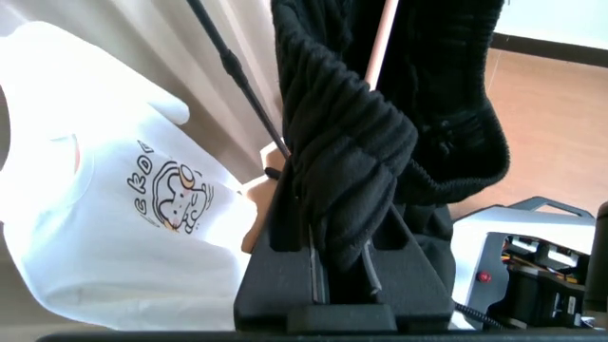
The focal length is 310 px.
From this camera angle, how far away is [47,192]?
0.325 metres

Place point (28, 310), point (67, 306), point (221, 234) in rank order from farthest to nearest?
point (221, 234) > point (28, 310) > point (67, 306)

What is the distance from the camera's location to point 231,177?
1.000m

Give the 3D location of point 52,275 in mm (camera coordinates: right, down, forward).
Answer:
(-242, 102, 296)

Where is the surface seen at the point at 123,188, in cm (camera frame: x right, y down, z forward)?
(-26.9, 2.7, 46.4)

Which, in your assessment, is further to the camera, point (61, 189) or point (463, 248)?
point (463, 248)

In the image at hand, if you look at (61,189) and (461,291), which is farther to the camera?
(461,291)

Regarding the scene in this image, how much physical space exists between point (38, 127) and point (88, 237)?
0.139m

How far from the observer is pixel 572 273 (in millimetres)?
912

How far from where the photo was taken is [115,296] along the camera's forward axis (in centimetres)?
34.5

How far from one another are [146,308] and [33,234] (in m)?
0.154

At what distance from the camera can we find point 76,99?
43.2cm

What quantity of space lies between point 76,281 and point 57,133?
18.2 cm

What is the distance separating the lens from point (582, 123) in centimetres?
120.2

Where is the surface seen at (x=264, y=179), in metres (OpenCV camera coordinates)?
(-0.169, 0.038, 1.392)

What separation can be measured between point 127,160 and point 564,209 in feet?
3.754

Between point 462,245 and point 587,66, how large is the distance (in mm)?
1037

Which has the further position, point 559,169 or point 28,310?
point 559,169

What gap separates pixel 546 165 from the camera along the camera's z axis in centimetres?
117.8

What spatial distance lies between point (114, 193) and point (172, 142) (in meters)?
0.243

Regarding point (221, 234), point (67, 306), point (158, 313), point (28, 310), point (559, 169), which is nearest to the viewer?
point (67, 306)

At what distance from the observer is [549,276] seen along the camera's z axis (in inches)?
33.66

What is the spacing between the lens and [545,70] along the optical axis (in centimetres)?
131.3
